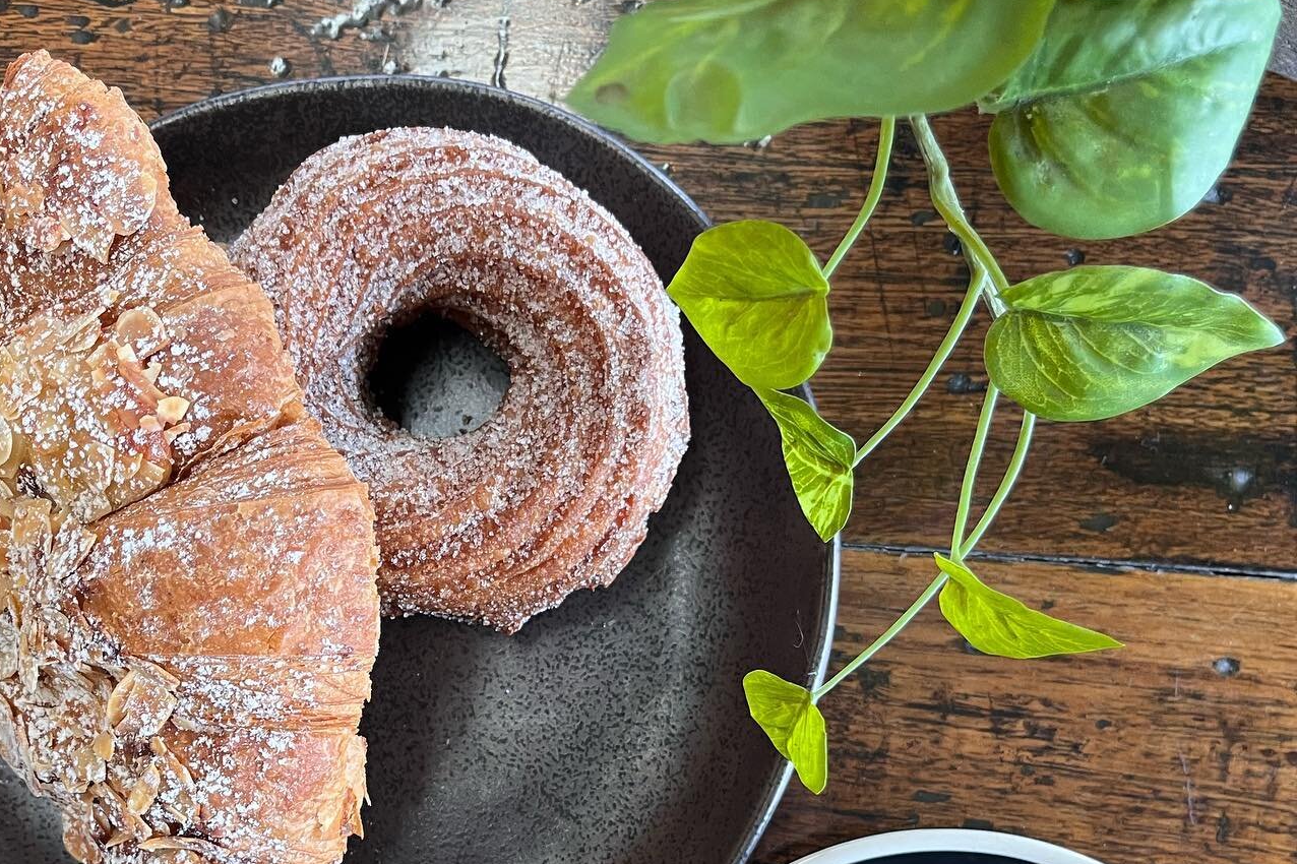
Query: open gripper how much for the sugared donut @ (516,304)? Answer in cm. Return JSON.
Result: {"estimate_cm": 10.3}
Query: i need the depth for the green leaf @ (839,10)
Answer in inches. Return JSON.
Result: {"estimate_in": 11.8}
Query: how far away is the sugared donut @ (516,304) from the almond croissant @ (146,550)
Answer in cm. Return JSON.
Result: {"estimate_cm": 10.1}
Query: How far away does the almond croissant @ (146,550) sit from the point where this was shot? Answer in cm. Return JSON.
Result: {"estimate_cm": 40.3}
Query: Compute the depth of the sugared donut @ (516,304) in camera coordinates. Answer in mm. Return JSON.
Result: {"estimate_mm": 454}
